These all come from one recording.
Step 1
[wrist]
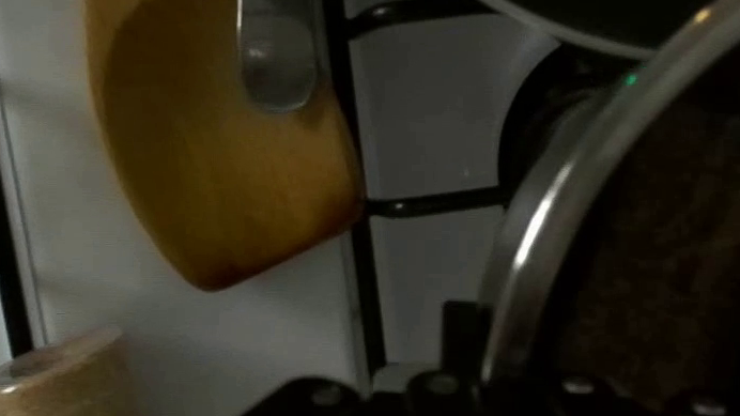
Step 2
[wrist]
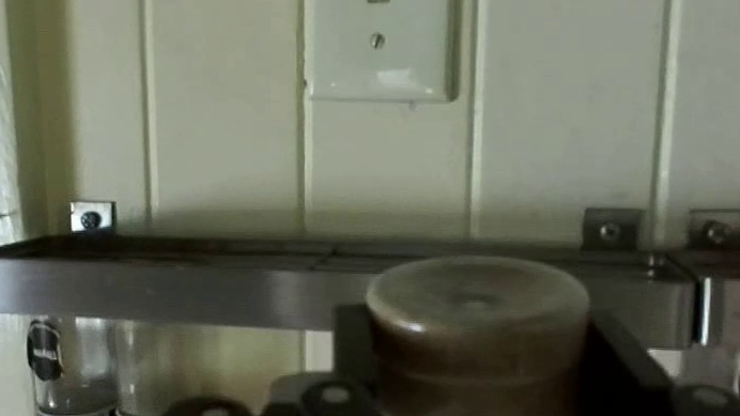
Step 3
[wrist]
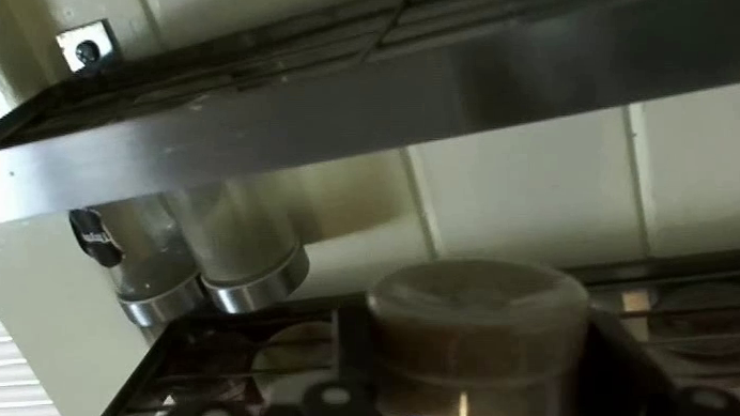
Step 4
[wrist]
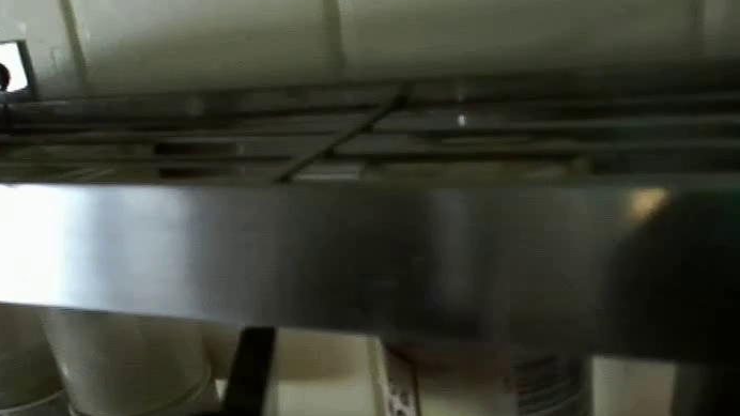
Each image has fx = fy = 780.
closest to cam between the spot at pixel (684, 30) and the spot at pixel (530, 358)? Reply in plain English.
The spot at pixel (530, 358) is nearer the lens.

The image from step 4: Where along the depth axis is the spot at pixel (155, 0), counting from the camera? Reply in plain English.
Roughly 21.1 centimetres.

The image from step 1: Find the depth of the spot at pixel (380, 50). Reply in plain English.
The camera is 28.0 centimetres from the spot at pixel (380, 50).

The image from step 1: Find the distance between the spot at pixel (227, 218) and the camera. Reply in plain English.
Approximately 23.6 centimetres.

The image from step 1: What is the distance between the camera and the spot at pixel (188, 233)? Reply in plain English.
23.1 centimetres from the camera.

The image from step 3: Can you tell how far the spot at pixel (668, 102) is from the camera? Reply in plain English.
27.6 centimetres from the camera.

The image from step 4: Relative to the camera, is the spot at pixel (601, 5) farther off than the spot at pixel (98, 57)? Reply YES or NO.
NO

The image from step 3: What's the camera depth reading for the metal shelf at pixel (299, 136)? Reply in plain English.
The depth is 22.9 centimetres.

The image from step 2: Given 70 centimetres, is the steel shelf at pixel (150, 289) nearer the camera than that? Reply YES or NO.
YES

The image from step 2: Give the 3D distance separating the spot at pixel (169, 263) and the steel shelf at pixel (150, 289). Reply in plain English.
About 1.5 centimetres apart.

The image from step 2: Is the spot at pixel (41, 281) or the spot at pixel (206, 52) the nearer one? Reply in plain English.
That would be the spot at pixel (41, 281).

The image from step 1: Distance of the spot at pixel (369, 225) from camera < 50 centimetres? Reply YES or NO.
YES

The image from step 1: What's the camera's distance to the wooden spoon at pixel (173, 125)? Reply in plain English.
That's 23.1 centimetres.

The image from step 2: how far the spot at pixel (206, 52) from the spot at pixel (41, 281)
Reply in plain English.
Looks like 13.8 centimetres.

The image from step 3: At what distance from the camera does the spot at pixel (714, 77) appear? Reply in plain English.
It's about 19.8 centimetres away.

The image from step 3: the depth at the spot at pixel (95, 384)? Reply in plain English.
That's 39.3 centimetres.

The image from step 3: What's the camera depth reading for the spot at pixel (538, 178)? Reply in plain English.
Close to 30.1 centimetres.

